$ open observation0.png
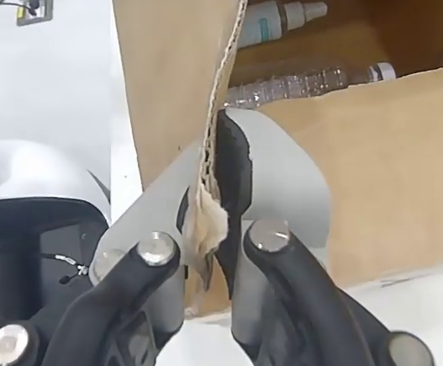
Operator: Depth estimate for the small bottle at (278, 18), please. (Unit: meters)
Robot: ~0.365 meters
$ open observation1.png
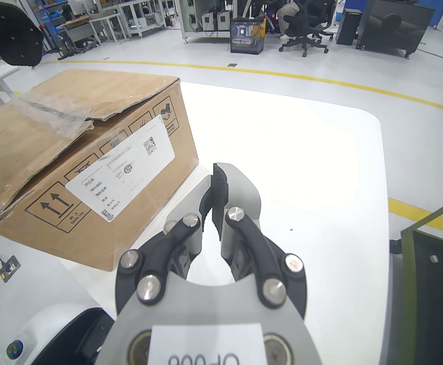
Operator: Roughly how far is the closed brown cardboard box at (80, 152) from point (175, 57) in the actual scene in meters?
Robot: ~3.198 meters
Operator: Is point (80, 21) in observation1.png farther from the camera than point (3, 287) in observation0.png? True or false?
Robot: true
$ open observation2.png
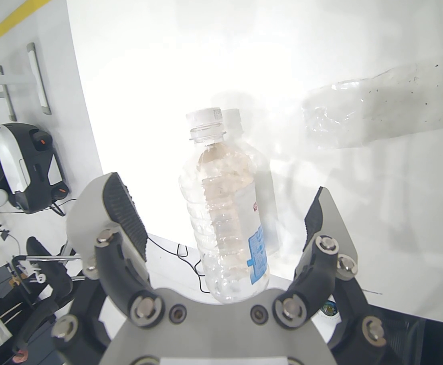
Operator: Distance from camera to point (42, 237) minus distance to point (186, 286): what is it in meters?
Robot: ~0.774 meters
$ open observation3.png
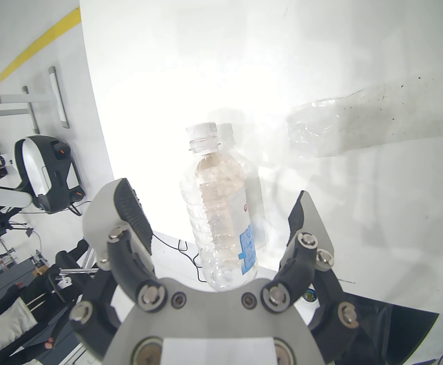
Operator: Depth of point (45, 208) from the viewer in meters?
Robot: ~1.339 meters
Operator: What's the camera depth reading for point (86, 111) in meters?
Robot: ~1.165 meters
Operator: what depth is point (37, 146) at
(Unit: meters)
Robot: ~1.215 meters
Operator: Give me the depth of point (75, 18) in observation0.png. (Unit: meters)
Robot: ~1.197 meters
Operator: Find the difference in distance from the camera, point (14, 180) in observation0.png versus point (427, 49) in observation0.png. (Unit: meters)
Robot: ~0.347 meters
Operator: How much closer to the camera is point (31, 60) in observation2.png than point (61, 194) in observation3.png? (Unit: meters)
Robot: 0.215 meters
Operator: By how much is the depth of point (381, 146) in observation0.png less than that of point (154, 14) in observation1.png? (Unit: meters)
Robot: 3.765 meters
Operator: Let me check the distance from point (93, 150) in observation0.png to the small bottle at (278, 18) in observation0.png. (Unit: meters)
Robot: ~0.797 meters
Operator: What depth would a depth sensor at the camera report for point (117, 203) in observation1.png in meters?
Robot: ~0.204 meters
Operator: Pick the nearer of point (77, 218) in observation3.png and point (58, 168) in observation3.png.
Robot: point (58, 168) in observation3.png
